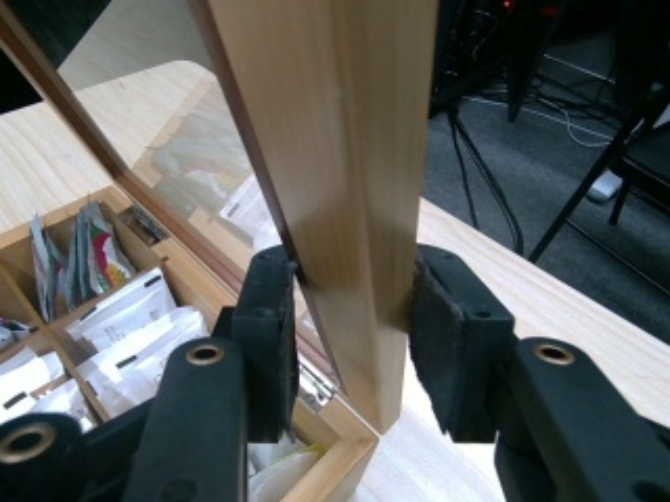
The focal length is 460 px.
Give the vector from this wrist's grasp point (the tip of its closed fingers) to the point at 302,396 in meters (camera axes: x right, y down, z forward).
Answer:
(-0.018, 0.061, 0.097)

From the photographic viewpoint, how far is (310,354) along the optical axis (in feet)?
0.71

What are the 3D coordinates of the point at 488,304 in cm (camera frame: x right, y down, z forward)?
(2.5, 0.9, 7.7)

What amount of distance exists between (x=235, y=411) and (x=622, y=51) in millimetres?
2171

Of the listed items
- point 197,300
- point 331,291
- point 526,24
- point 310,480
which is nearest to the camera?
point 331,291

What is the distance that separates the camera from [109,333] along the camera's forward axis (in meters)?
0.23

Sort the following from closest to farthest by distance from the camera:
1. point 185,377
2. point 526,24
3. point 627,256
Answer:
point 185,377, point 627,256, point 526,24

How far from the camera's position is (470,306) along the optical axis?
0.250 feet

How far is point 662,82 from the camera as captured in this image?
35.76 inches

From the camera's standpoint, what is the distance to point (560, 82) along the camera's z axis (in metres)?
2.02

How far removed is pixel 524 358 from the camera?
68 mm

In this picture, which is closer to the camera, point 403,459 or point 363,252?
point 363,252

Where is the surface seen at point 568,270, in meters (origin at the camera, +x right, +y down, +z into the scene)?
(0.640, 0.055, 1.281)

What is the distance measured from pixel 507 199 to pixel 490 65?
0.72 metres

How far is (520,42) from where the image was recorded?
68.12 inches

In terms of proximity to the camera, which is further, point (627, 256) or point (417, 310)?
point (627, 256)

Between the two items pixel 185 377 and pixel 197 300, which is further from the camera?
pixel 197 300

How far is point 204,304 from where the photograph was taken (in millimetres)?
238

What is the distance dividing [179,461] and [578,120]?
83.36 inches

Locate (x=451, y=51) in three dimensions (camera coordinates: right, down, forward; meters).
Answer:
(0.428, -0.740, 1.701)

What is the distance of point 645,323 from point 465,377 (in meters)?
1.35

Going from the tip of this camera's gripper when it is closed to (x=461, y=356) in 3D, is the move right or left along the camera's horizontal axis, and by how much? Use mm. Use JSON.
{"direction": "right", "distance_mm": 18}

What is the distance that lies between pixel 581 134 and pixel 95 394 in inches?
76.88

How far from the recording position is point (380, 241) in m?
0.07

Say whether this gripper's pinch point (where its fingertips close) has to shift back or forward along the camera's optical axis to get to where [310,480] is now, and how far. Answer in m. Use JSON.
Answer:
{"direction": "forward", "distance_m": 0.071}

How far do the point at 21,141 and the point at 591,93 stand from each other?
2.14 m

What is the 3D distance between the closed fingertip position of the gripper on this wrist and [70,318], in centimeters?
17.5
